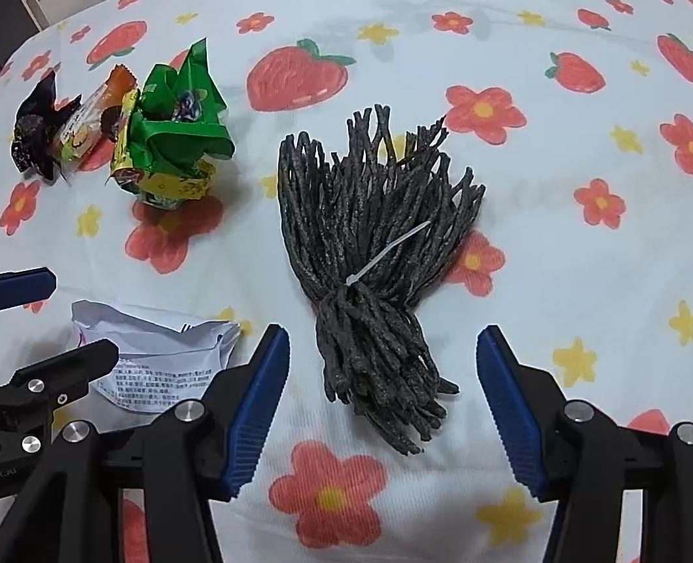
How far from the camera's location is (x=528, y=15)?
0.268 metres

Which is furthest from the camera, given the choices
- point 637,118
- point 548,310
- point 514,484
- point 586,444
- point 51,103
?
point 51,103

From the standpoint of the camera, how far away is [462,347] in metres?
0.184

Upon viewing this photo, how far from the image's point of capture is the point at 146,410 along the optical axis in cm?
18.7

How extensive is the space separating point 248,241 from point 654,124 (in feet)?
0.964

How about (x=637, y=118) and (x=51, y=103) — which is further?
(x=51, y=103)

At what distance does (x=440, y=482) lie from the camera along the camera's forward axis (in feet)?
0.536

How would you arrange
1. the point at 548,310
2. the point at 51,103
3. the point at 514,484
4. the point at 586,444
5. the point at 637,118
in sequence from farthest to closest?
the point at 51,103 → the point at 637,118 → the point at 548,310 → the point at 514,484 → the point at 586,444

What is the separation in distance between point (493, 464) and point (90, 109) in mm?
345

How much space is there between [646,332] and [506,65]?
20.8 cm

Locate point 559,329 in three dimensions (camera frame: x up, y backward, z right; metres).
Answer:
(-0.026, -0.180, 0.105)

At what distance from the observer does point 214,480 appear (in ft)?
0.234

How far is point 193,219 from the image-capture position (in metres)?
0.226

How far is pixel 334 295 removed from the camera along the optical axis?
0.163 meters

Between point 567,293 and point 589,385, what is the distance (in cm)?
5.0

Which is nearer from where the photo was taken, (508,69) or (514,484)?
(514,484)

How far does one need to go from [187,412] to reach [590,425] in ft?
0.288

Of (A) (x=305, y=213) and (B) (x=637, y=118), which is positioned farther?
(B) (x=637, y=118)

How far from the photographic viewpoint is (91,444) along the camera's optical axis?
0.231ft

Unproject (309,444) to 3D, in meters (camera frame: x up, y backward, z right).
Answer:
(-0.076, -0.176, -0.018)

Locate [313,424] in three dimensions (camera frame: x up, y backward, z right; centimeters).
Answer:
(-6.7, -18.0, -1.6)

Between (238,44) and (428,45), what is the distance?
0.157 meters

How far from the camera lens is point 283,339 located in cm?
12.1
